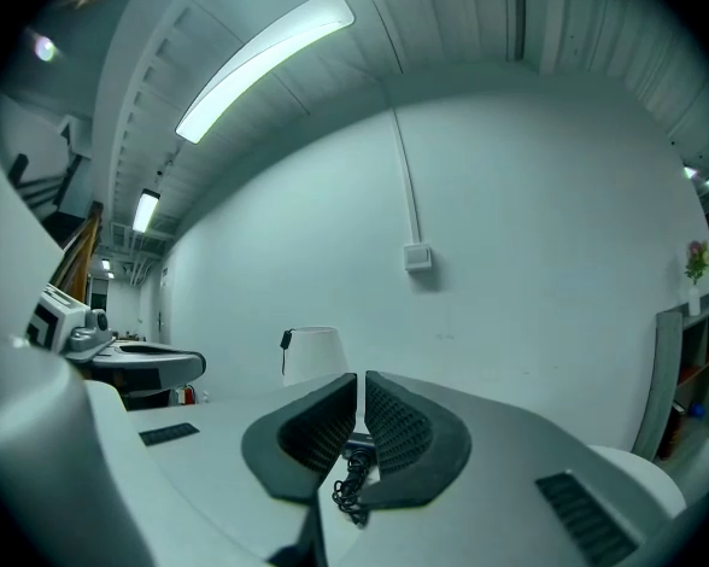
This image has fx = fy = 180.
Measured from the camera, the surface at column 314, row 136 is 0.942 m away.
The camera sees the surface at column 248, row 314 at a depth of 0.980 m.
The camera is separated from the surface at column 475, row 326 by 0.489 m.
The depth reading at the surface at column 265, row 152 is 1.178 m.
